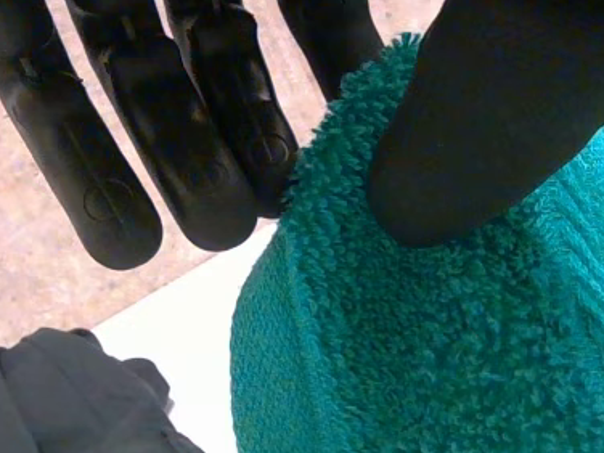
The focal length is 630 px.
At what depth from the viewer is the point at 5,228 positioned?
1.993 ft

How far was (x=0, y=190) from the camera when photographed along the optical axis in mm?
601

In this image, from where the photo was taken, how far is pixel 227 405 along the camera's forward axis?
14.21 inches

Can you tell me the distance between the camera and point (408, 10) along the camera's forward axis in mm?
703

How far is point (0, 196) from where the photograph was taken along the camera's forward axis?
1.975 feet

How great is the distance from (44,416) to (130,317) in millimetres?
326

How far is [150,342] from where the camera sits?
525 mm

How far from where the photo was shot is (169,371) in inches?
17.59

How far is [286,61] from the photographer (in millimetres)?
670

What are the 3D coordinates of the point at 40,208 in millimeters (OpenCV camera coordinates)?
(-257, -18, 615)

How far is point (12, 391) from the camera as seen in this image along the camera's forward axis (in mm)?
313

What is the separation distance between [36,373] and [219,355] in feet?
0.448

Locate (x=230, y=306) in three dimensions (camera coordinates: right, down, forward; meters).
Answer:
(-0.059, 0.066, 0.516)

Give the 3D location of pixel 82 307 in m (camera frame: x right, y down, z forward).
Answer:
(-0.226, 0.084, 0.642)
